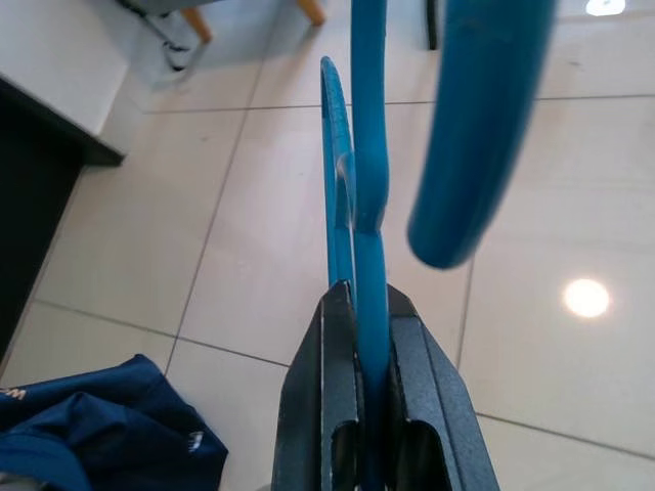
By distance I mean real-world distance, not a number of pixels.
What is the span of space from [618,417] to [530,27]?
0.687 metres

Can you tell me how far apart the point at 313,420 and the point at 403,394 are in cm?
1.5

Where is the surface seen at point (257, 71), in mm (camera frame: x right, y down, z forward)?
(-176, -430, 1061)

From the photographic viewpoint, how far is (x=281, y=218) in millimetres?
896

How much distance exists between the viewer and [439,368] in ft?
0.238

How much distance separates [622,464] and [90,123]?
1209 mm

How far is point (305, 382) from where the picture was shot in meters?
0.070

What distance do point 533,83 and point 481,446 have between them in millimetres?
55

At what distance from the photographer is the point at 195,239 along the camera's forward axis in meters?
0.975

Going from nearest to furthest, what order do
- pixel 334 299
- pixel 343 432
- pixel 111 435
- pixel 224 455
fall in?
pixel 343 432 < pixel 334 299 < pixel 111 435 < pixel 224 455

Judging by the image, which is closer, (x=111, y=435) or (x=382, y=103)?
(x=382, y=103)

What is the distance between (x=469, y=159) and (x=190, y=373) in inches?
34.96

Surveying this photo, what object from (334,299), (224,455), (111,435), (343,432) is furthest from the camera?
(224,455)

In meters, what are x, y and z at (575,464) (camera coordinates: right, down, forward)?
(0.343, 0.310, 0.567)

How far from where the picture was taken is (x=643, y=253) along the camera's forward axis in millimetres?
619

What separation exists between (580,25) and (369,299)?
3.313 feet

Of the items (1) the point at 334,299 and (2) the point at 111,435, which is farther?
(2) the point at 111,435

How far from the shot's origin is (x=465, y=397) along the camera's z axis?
0.227 feet

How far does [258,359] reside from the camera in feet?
2.634

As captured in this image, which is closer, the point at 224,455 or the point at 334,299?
the point at 334,299

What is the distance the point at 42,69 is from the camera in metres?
0.890

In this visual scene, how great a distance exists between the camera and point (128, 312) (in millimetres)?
983

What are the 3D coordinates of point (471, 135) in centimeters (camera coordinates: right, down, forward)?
(2.4, -1.7, 6.7)
